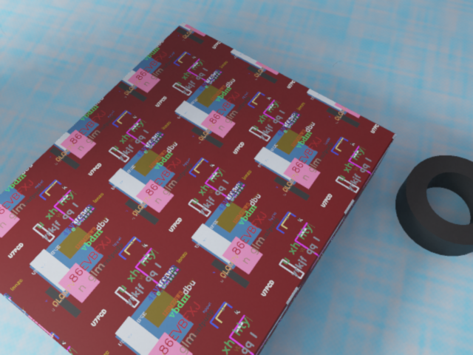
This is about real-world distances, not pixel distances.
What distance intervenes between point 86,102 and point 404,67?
22.1 cm

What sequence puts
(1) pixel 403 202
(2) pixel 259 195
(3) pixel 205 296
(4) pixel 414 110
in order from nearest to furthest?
(3) pixel 205 296 → (2) pixel 259 195 → (1) pixel 403 202 → (4) pixel 414 110

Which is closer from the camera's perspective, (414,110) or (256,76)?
(256,76)

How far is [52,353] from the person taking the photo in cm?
22.4

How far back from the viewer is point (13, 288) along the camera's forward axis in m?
0.197

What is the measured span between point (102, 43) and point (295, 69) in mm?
142

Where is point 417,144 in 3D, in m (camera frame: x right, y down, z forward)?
(0.115, -0.021, 0.282)

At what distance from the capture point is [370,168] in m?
0.225

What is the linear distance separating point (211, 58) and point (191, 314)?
0.479 ft

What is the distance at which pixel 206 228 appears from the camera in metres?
0.210

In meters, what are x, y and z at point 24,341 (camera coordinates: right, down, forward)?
(-0.109, 0.084, 0.227)

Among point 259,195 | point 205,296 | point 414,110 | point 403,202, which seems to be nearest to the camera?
point 205,296

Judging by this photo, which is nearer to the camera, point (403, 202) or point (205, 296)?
point (205, 296)

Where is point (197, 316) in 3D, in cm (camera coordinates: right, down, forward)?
(-1.7, 6.0, 19.1)

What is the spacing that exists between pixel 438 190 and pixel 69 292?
0.212 metres

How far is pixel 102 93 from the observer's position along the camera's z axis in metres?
0.303

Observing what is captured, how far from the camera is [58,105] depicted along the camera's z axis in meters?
0.298

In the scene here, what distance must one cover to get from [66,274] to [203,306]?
64mm

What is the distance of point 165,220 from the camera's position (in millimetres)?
212

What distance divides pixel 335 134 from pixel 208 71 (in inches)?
3.20

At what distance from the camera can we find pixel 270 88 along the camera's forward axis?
0.250 meters

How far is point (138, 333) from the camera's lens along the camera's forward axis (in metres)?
0.188

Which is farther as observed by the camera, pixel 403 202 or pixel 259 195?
pixel 403 202
